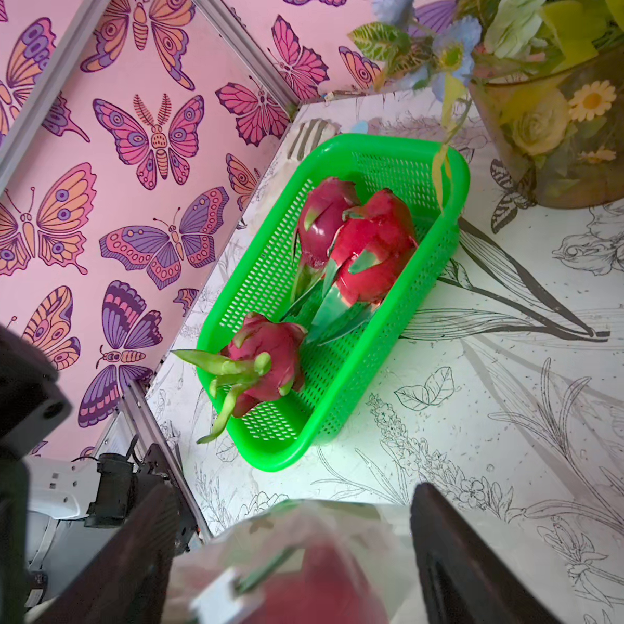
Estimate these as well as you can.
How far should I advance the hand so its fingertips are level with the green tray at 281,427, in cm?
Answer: 27.2 cm
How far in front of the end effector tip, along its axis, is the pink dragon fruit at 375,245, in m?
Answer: 0.296 m
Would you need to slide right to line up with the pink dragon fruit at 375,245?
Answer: yes
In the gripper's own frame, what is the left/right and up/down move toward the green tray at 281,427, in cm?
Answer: 1.6 cm to the left and 24.0 cm down
